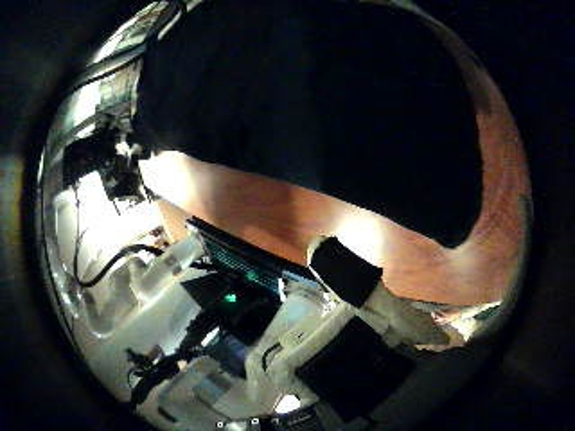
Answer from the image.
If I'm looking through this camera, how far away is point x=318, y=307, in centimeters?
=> 24.7cm
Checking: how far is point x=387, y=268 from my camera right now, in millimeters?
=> 100mm
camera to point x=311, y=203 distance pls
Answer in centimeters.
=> 11.2cm
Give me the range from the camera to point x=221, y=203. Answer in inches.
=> 7.2in
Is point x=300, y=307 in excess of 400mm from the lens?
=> no
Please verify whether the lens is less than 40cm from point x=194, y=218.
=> no
